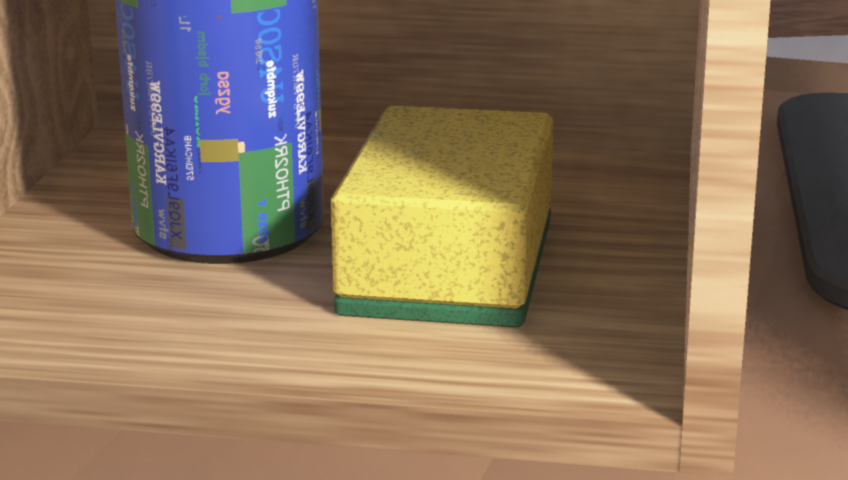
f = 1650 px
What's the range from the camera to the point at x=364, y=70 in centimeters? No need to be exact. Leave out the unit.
66

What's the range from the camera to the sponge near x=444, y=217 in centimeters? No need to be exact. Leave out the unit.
49

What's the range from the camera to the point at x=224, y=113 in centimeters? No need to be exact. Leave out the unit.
53

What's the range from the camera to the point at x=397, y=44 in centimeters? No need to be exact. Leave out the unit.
65

